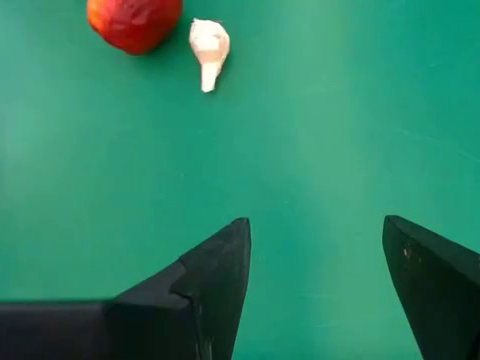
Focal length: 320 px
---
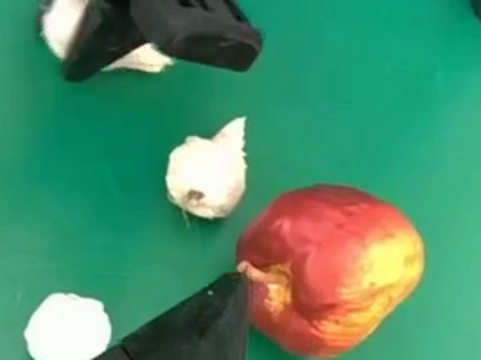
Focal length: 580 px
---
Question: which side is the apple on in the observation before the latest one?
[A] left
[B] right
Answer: [A] left

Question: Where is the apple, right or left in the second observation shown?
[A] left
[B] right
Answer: [B] right

